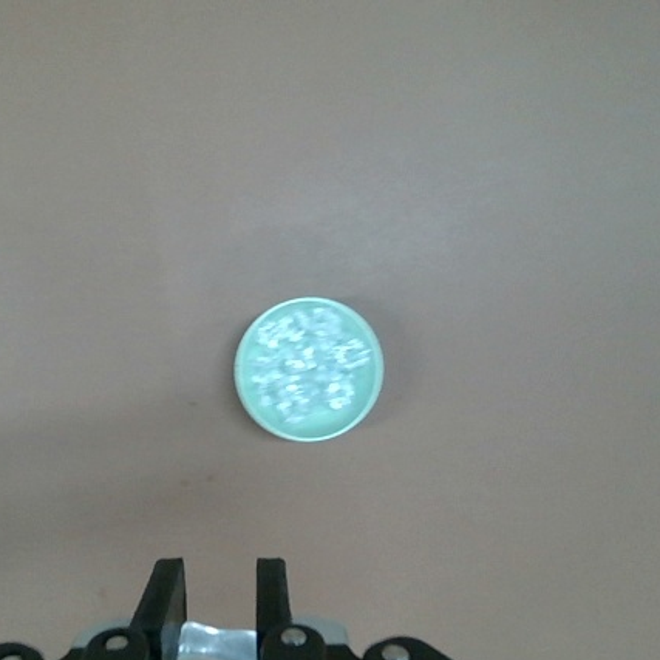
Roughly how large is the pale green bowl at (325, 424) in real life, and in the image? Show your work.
Physical span ≈ 13.8 cm
Edges: (235, 369), (382, 369)
Span in pixels = 382 - 235 = 147 px
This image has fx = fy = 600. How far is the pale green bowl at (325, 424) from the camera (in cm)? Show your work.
Distance = focal length · physical span / span in pixels = 600 · 13.8 / 147 = 56.3 cm
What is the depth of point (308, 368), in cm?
57.2
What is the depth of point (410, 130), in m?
0.574
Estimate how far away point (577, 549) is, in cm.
61.6
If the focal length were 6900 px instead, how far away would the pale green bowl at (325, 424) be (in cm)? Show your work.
Distance = focal length · physical span / span in pixels = 6900 · 13.8 / 147 = 647.8 cm
